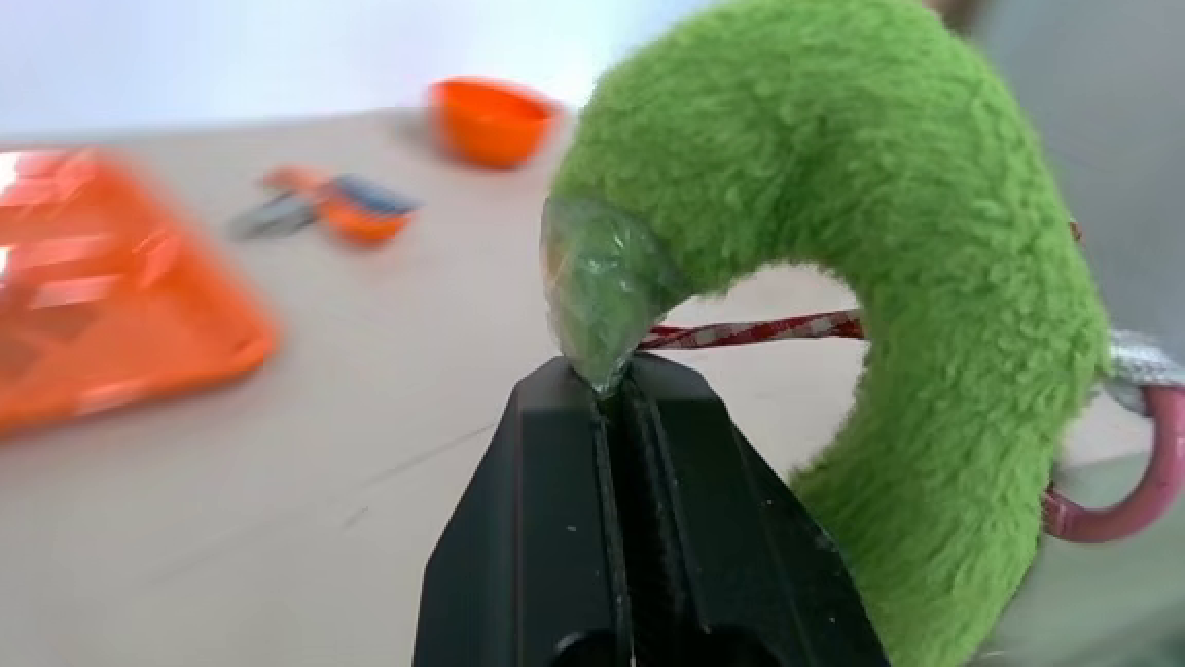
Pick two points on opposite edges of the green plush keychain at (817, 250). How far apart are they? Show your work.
Physical span ≈ 5.7 cm
Edge pixels: (626, 60), (1046, 478)
Span in pixels = √((1046 - 626)² + (478 - 60)²) = 593 px
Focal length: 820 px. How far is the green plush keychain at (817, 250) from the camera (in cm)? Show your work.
Distance from the camera = focal length × physical span / span in pixels = 820 × 5.7 / 593 = 7.9 cm
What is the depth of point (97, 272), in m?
0.424
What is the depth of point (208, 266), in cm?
42.0
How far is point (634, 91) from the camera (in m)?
0.080
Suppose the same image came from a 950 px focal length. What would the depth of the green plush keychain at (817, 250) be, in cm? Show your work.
Distance from the camera = focal length × physical span / span in pixels = 950 × 5.7 / 593 = 9.1 cm
